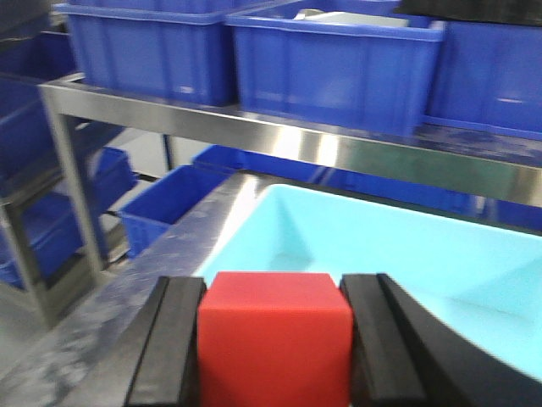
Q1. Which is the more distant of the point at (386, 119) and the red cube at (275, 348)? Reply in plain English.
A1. Measured from the camera, the farther of the point at (386, 119) and the red cube at (275, 348) is the point at (386, 119).

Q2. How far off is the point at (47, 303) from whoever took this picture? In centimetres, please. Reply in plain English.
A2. The distance from the camera to the point at (47, 303) is 140.0 centimetres.

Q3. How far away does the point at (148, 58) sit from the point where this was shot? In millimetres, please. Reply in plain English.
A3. The distance from the camera to the point at (148, 58) is 740 millimetres.

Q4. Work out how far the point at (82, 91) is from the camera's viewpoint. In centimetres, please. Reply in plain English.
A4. Looking through the camera, the point at (82, 91) is about 80.7 centimetres away.

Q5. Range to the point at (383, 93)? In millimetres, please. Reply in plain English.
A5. The estimated depth of the point at (383, 93) from the camera is 663 millimetres.

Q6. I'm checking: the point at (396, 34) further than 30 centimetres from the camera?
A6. yes

